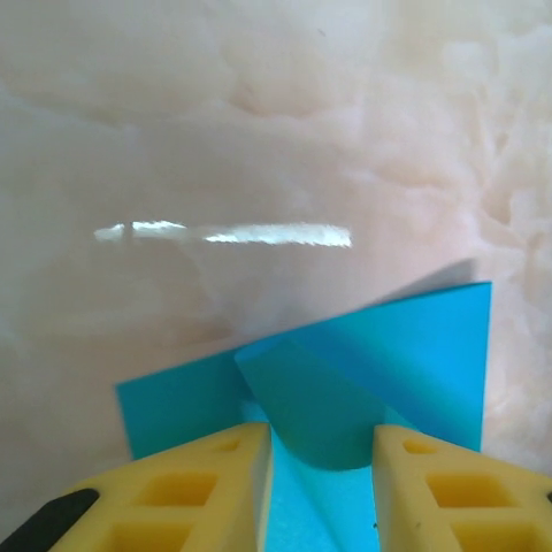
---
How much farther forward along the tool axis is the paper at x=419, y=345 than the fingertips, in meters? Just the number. 0.027
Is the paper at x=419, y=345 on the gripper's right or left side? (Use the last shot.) right
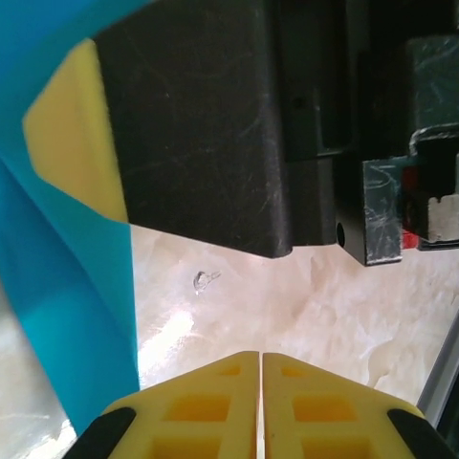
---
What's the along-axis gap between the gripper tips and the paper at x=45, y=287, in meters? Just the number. 0.027
